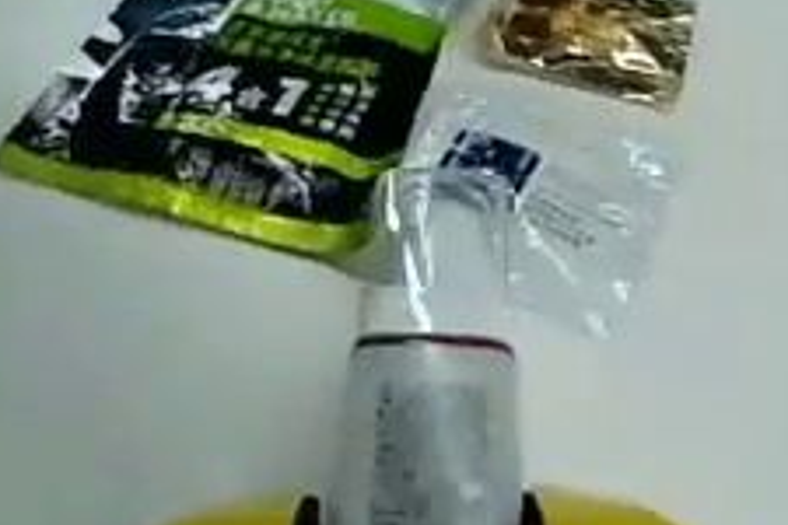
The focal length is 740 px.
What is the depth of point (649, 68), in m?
0.210
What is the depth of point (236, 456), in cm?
13.0
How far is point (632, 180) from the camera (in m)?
0.179
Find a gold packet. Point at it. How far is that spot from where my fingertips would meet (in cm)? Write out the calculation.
Where the fingertips would meet: pixel (486, 473), depth ≈ 12.8 cm
Gold packet: pixel (607, 36), depth ≈ 22.1 cm
Forward = object depth - fingertip depth = 22.1 - 12.8 = 9.3 cm
Right of the fingertips ≈ 4.5 cm
Down from the fingertips ≈ -9.8 cm
Total distance = sqrt(forward^2 + right^2 + down^2) = sqrt(9.3^2 + 4.5^2 + (-9.8)^2) = 14.2 cm
